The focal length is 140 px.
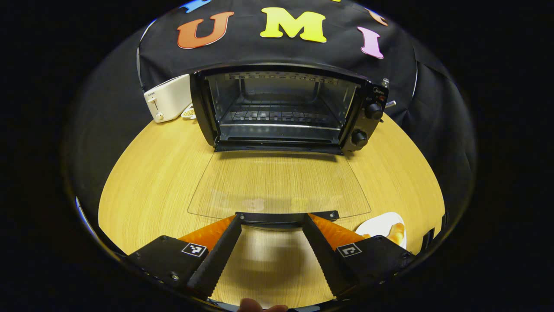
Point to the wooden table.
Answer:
(146, 173)

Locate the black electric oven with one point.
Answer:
(285, 108)

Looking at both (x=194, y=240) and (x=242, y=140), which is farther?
(x=242, y=140)

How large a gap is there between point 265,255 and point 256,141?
0.218 metres

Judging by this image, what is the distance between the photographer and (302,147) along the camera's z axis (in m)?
0.262

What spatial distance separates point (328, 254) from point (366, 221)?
5.95 inches

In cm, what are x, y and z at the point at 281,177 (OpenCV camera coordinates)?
(1.0, 3.5, 24.1)

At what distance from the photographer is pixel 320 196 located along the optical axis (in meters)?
0.216

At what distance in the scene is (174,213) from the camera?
176mm

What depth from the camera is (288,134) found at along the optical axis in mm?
264

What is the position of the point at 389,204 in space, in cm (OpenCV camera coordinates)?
(22.3, 9.9, 19.1)

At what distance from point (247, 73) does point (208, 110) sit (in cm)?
9.7

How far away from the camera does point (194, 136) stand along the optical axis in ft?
1.035

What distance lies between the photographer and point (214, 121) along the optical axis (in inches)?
8.81

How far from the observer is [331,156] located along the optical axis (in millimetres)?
278

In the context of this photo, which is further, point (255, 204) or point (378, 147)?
point (378, 147)

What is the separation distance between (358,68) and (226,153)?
29.62 inches

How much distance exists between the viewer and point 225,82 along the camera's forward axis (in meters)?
0.227

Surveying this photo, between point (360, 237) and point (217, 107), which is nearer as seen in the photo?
point (360, 237)
